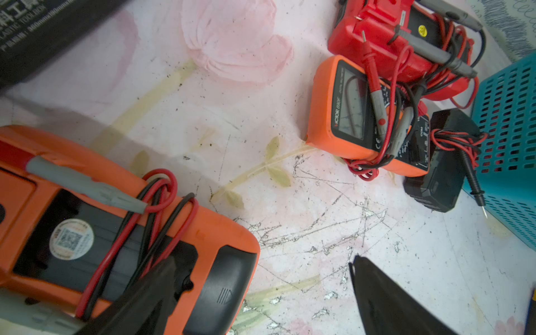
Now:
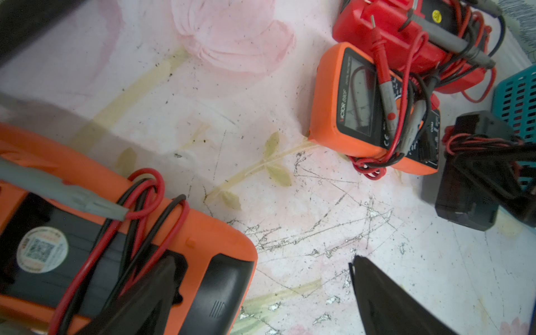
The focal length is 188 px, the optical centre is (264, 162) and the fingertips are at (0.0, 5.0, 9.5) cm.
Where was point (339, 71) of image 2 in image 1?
[333, 81]
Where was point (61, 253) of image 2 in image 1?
[88, 242]
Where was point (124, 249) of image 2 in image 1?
[142, 240]
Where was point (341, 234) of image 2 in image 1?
[337, 232]
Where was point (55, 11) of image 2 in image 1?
[80, 30]
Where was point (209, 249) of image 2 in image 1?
[217, 240]
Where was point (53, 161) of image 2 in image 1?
[81, 161]
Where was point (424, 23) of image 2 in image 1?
[410, 37]
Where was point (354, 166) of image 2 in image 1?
[349, 168]
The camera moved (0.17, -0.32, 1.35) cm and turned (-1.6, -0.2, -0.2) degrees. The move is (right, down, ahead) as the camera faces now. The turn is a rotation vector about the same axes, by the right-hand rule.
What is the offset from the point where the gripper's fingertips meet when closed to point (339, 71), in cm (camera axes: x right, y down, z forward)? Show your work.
Match in image 1: (333, 81)
Lens distortion: small
With the camera's turn undone = (333, 81) rotated by (1.6, 0.2, 0.2) degrees = (335, 75)
Parallax in x = 335 - 339 = -4 px, too small to triangulate
Depth ≈ 15.0 cm
Right of the camera ≈ 6.0 cm
Down from the camera ≈ -6.8 cm
From the fingertips = (right, down, depth) - fingertips = (6.0, -6.8, 15.0) - (0.0, 5.0, 9.5) = (6.0, -11.8, 5.5) cm
Would closing now pinch that exact spot? no
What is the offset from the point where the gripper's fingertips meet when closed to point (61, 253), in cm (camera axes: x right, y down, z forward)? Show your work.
Match in image 1: (88, 242)
Lens distortion: small
With the camera's turn undone = (88, 242) rotated by (1.6, 0.2, 0.2) degrees = (91, 235)
Parallax in x = 91 - 61 = 30 px
Pixels from centre = 91 - 264 = -173 px
Depth = (focal length × move right - pixels from centre × move ahead) / parallax = (188 × 0.17 - (-173) × 1.35) / 30 = (31.96 - (-233.55)) / 30 = 265.51 / 30 = 8.9 cm
Right of the camera ≈ -9.6 cm
Down from the camera ≈ 4.0 cm
From the fingertips = (right, down, depth) - fingertips = (-9.6, 4.0, 8.9) - (0.0, 5.0, 9.5) = (-9.6, -1.0, -0.6) cm
Would closing now pinch that exact spot? no
